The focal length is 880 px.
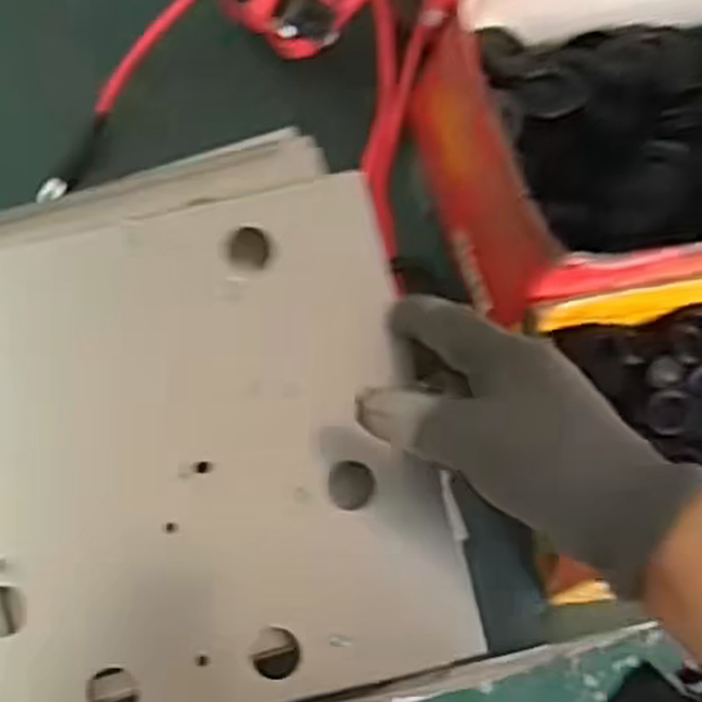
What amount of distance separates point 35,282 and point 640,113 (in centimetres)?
43.9

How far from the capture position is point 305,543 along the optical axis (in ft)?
1.379

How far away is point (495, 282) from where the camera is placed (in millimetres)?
610

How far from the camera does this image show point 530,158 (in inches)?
26.35

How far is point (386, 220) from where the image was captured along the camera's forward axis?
673 mm

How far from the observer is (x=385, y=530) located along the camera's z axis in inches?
16.90

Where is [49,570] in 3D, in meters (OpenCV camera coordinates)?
(-0.142, 0.103, 0.391)

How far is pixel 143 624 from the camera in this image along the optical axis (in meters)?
0.395

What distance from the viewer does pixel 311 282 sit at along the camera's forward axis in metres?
0.455

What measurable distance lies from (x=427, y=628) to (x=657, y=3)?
18.10 inches

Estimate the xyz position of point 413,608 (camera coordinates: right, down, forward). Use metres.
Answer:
(0.029, 0.125, 0.423)

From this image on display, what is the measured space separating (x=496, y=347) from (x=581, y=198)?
0.300 metres

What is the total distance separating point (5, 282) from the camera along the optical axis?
414 millimetres

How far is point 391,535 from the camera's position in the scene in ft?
1.408

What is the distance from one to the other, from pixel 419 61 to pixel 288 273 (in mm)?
300

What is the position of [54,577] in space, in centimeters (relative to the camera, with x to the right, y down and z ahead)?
(-14.0, 10.7, 39.1)

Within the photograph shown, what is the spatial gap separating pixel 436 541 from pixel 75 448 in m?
0.180
